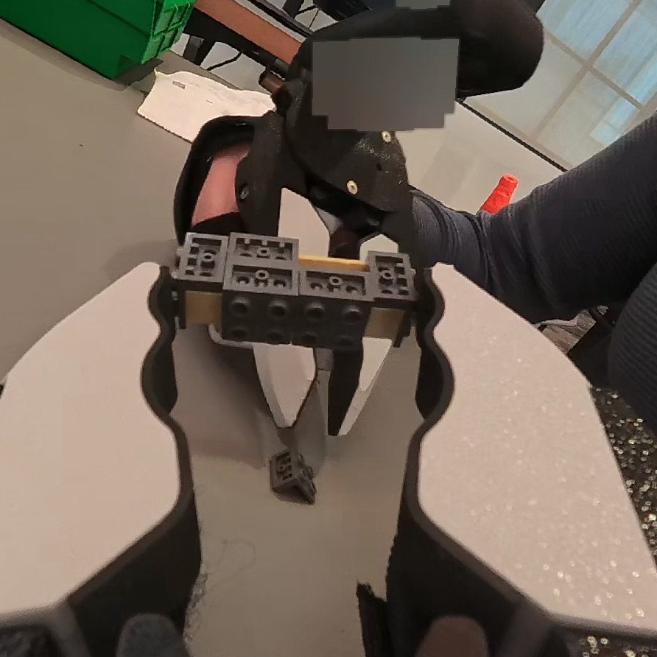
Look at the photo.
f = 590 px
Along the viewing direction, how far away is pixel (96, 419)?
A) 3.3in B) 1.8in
A)
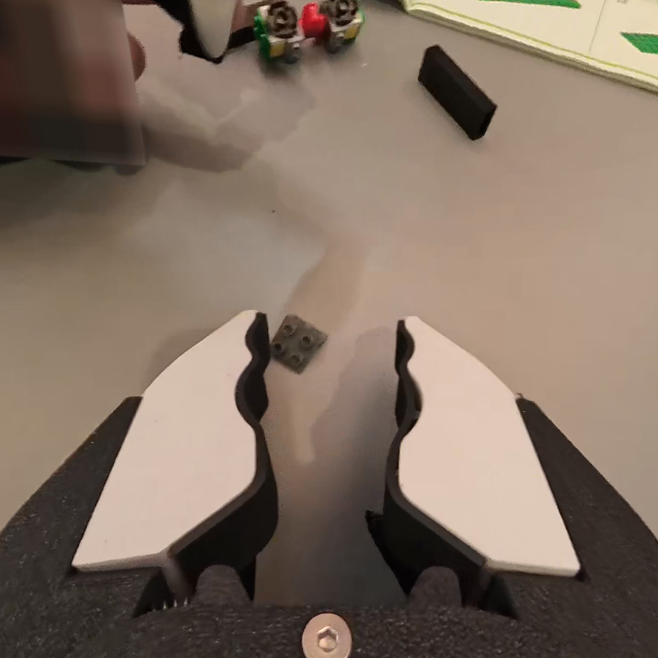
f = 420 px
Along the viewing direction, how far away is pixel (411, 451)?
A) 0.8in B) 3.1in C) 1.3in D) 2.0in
B)
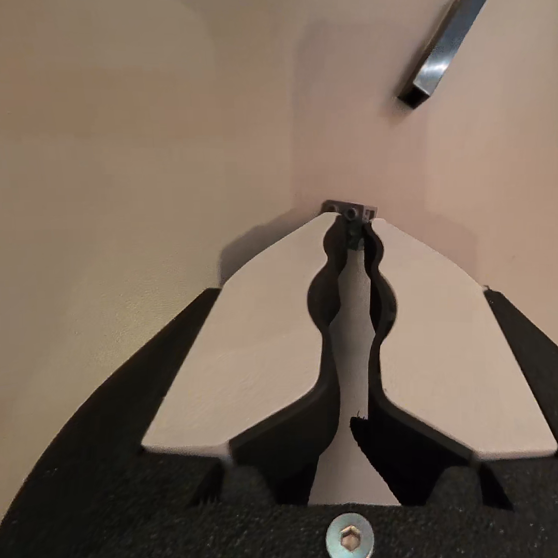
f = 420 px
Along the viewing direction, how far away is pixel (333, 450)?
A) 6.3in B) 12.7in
A)
